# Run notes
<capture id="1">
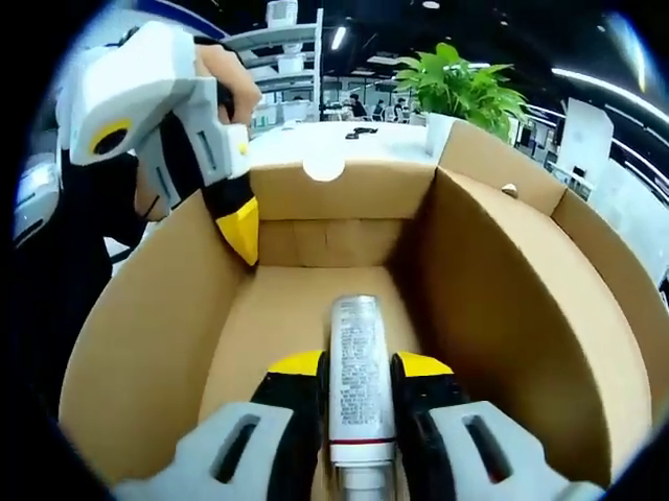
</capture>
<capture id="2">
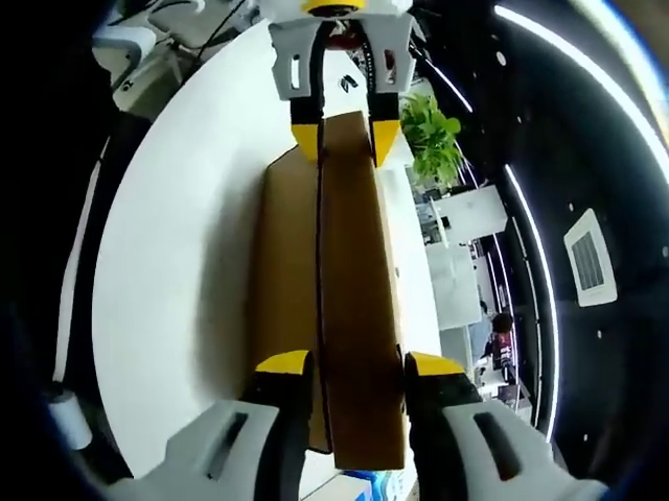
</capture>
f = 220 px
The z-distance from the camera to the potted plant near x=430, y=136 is sixty-four centimetres.
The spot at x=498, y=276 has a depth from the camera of four hundred sixty-six centimetres.
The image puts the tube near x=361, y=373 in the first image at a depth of nine centimetres.
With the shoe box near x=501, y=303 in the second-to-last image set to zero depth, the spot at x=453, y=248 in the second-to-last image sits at five centimetres.
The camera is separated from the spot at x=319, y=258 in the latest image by thirteen centimetres.
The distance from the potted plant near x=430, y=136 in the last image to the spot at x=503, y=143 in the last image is three hundred eighty-eight centimetres.
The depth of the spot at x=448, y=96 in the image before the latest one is thirty-nine centimetres.
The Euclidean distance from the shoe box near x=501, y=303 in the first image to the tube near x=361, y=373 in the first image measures seven centimetres.
